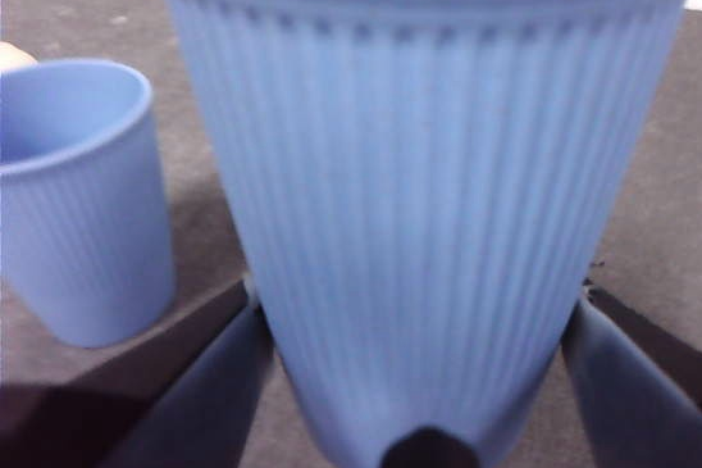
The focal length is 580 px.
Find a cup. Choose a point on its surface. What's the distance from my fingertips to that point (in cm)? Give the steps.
Where the fingertips would meet: pixel (419, 282), depth ≈ 13.4 cm
Cup: pixel (86, 234), depth ≈ 21.6 cm
Forward = object depth − fingertip depth = 21.6 − 13.4 = 8.2 cm
Right of the fingertips ≈ -12.4 cm
Down from the fingertips ≈ -0.2 cm
Straight-line distance = √(forward² + right² + down²) = √(8.2² + (-12.4)² + (-0.2)²) = 14.9 cm
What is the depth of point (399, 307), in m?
0.077
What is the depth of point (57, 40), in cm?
52.3
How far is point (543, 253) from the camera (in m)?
0.076
